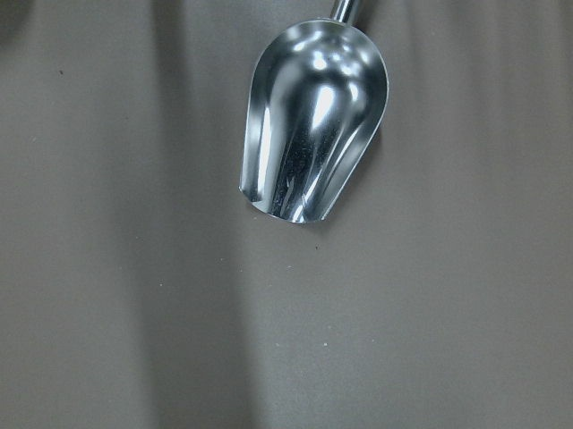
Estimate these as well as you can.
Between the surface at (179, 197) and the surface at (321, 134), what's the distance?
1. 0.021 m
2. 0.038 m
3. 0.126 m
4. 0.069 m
3.
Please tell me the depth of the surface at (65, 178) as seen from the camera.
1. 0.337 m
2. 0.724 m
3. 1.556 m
1.
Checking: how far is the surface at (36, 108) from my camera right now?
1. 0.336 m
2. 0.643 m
1.
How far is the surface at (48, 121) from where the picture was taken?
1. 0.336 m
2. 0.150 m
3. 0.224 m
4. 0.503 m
1.
